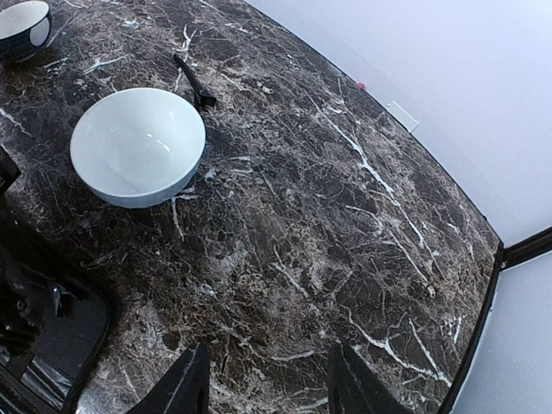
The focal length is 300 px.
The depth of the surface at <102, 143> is 9.5 in.
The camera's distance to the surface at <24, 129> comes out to 10.1 in.
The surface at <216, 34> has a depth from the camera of 16.7 in.
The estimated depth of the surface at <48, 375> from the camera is 6.6 in.
